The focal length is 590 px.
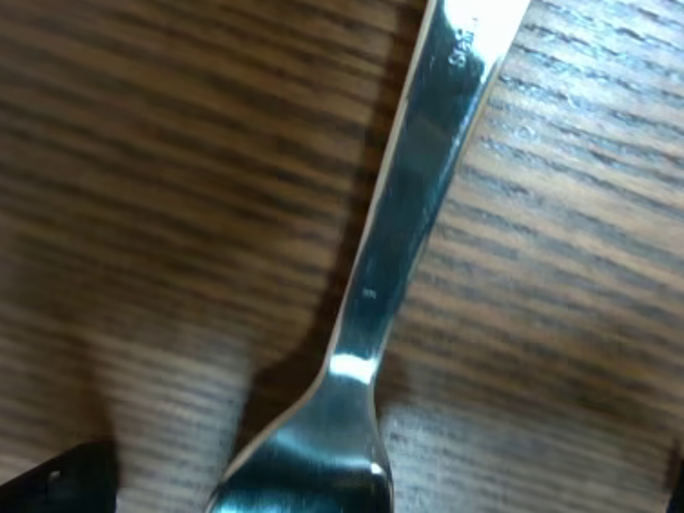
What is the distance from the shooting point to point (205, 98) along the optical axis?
0.257ft

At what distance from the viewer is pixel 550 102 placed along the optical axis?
2.94 inches

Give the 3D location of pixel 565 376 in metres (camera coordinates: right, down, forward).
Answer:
(0.034, 0.018, 0.087)

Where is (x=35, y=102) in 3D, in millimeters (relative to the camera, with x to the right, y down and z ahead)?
(-40, -20, 81)

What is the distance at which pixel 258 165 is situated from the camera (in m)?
0.081

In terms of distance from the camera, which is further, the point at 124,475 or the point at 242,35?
the point at 124,475

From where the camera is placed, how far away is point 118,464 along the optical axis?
0.099 m

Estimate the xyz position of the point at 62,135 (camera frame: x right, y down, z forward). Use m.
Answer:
(-0.037, -0.016, 0.082)

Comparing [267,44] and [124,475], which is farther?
[124,475]

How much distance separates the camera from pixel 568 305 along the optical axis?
8.4 centimetres

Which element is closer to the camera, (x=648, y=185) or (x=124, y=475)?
(x=648, y=185)

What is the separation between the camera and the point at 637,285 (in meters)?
0.082

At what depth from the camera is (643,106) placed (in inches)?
2.90

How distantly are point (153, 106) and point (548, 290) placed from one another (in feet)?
0.196

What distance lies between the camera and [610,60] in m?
0.072

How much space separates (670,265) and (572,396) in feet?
0.081

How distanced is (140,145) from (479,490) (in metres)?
0.075

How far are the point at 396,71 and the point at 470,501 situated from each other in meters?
0.070

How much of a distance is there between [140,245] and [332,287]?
0.028 m

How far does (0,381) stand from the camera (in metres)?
0.096

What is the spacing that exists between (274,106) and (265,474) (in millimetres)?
52
